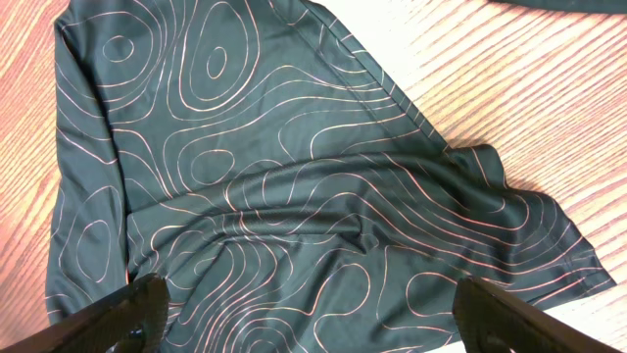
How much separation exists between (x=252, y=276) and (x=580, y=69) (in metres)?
0.29

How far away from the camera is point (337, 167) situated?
0.25 meters

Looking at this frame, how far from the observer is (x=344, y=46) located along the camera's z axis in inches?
9.22

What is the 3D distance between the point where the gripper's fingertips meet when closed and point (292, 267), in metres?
0.19

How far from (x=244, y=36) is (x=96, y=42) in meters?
0.14

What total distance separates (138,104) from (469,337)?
294mm

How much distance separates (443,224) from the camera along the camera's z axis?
0.791ft

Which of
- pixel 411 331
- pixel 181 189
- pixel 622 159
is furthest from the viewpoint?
pixel 181 189

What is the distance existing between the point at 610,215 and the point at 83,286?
1.536 feet

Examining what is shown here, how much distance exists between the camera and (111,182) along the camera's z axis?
299mm

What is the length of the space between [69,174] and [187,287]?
16.1cm

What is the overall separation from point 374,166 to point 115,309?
0.20m

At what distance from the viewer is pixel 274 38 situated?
0.24 m

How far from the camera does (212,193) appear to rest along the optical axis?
0.913 feet

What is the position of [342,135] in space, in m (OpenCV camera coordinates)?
(0.025, -0.031, 0.247)

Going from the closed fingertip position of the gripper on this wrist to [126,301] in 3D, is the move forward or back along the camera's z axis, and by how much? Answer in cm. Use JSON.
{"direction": "back", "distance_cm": 2.1}

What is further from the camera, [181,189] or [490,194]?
[181,189]

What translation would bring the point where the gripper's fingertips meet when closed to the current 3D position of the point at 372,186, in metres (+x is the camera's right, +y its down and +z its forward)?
(0.049, -0.026, 0.153)

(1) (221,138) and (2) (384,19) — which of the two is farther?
(1) (221,138)

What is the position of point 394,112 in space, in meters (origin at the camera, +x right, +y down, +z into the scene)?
(0.062, -0.047, 0.236)

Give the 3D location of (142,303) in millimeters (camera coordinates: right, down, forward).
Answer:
(-43, 33, 81)

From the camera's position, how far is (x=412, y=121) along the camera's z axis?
234 mm

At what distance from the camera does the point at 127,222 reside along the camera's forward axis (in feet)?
1.00

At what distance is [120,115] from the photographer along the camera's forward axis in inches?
11.19

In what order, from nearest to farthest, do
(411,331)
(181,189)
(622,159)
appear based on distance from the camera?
1. (622,159)
2. (411,331)
3. (181,189)

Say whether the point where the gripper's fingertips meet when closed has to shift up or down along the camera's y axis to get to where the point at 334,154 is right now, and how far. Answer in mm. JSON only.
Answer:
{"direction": "up", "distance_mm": 51}
